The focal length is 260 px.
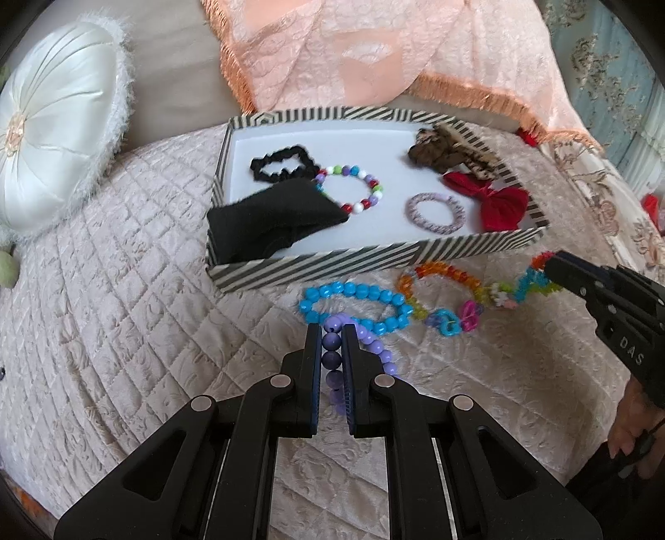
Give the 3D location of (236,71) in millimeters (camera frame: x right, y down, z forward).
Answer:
(-136, -295, 271)

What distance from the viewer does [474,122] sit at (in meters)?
0.417

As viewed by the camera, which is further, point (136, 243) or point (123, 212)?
point (123, 212)

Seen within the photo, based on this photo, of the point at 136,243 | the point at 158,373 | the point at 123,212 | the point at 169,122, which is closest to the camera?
the point at 158,373

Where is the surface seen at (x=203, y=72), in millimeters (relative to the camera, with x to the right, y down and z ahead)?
(-203, -324, 284)

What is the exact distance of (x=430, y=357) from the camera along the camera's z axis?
0.534ft

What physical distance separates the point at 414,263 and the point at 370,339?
0.078 metres

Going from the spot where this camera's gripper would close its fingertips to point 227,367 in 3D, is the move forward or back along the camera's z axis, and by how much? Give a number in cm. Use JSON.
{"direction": "forward", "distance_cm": 2.3}

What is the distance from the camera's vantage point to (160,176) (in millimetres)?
263

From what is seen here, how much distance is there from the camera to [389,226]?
22.2cm

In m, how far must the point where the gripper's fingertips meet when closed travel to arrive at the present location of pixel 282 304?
0.062

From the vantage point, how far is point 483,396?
14.5cm

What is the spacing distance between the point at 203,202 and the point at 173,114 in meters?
0.269

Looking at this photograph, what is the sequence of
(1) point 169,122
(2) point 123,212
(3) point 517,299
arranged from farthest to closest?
(1) point 169,122 > (2) point 123,212 > (3) point 517,299

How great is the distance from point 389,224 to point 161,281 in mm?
208

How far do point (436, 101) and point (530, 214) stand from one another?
28.3cm

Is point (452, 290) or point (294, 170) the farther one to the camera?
point (294, 170)

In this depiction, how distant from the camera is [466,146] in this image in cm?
26.0

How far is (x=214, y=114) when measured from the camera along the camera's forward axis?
34.9 cm

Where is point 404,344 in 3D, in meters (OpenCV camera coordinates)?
(0.052, 0.050, 0.168)

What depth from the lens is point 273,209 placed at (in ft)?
0.554

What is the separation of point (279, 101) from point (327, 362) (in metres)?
0.393

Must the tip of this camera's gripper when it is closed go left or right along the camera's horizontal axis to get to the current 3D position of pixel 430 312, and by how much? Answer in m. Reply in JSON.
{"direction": "right", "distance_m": 0.077}

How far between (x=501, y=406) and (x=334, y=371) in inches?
5.40

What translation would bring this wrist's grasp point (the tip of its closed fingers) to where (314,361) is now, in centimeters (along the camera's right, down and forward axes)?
(-0.5, -0.2, -4.0)

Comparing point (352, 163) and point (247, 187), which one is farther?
point (352, 163)

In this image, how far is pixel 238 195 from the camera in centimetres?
23.4
